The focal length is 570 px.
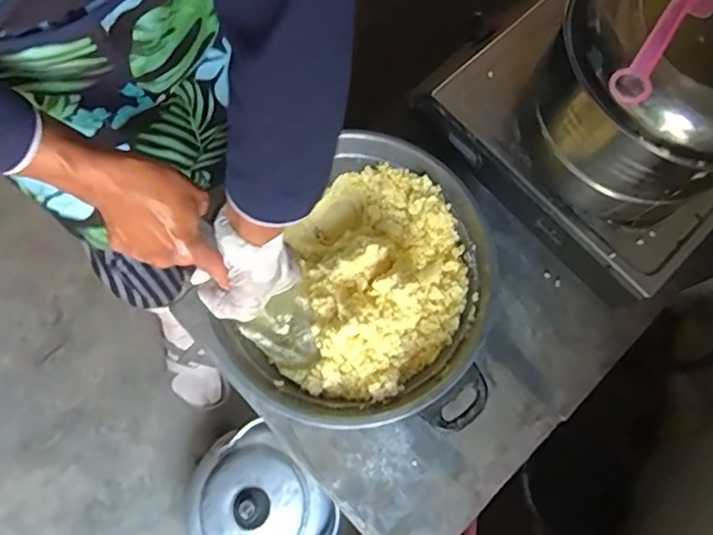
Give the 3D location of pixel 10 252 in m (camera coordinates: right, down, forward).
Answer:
(-0.693, -0.037, 1.189)

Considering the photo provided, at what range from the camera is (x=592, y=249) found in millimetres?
612

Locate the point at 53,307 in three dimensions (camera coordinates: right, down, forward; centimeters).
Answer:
(-58.5, 7.1, 115.9)

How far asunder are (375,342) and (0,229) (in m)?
0.959

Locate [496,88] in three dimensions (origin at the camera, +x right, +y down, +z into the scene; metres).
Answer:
(0.166, -0.212, 0.648)

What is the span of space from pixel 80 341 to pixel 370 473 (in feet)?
2.372

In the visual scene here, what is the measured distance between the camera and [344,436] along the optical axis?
67.5cm

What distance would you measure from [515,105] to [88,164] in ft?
1.489

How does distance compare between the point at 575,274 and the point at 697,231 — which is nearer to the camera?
the point at 697,231

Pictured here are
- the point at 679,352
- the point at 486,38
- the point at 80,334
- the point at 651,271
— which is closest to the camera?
the point at 651,271

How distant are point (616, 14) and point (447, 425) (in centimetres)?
40.9

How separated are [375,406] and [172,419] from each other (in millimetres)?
631

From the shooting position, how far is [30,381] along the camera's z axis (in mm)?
1105

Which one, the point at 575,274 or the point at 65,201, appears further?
the point at 575,274

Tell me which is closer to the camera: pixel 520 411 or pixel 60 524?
pixel 520 411

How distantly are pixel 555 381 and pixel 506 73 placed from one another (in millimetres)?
371

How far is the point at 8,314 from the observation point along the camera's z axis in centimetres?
115.0

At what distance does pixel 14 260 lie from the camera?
118.5 cm

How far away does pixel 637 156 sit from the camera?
456 mm

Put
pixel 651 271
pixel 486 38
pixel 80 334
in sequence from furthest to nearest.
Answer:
pixel 80 334 → pixel 486 38 → pixel 651 271

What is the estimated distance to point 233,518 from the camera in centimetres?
88.6

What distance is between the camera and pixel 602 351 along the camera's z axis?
0.709m

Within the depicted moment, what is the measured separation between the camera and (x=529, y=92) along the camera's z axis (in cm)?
63.1
